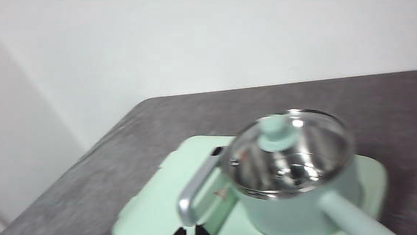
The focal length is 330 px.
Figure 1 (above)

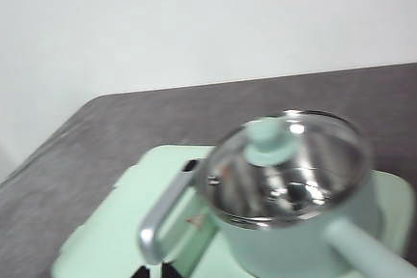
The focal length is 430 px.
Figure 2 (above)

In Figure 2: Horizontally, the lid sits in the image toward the right.
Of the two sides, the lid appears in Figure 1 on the right.
